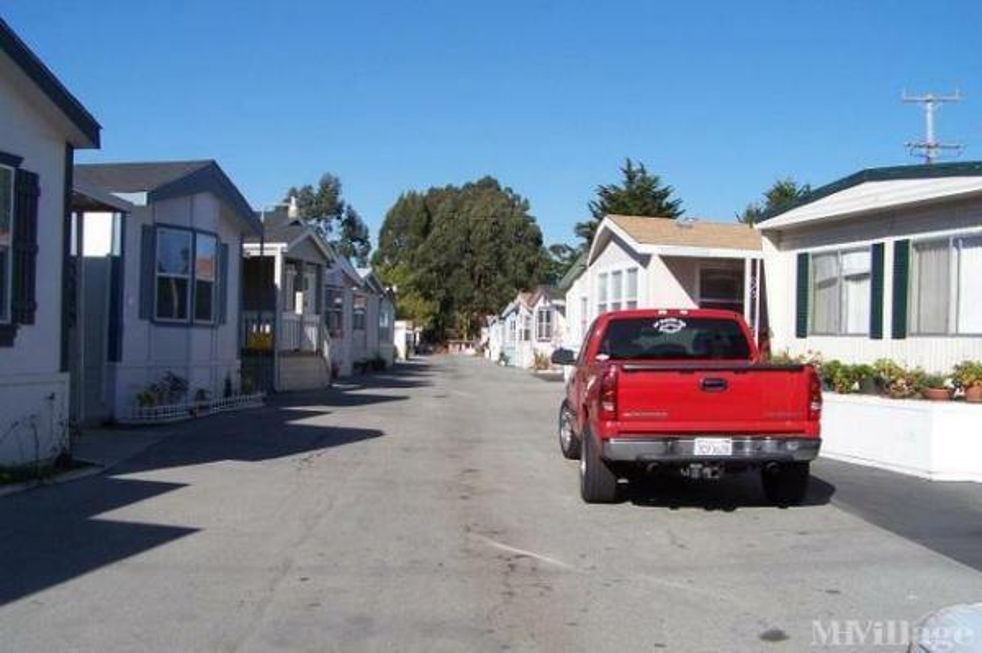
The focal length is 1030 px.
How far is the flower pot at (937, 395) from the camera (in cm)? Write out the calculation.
Edge pixels: (922, 393), (952, 394)
True span ≈ 36.9 cm
Apparent span = √((952 − 922)² + (394 − 393)²) = 30 px
Depth = focal length × true span / apparent span = 1030 × 36.9 / 30 = 1266.9 cm
